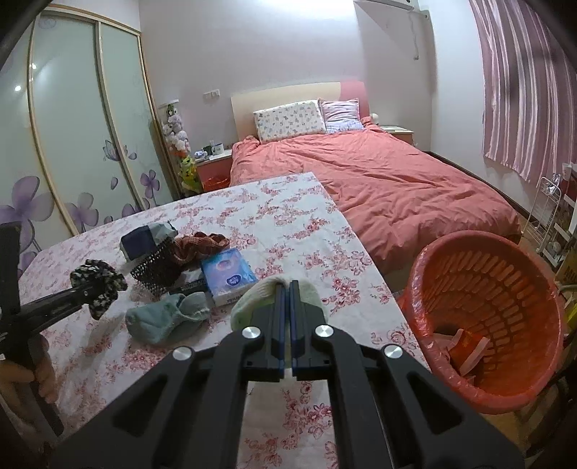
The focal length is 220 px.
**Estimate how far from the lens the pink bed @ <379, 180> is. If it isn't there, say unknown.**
1.03 m

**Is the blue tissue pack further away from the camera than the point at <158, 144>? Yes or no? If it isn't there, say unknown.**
no

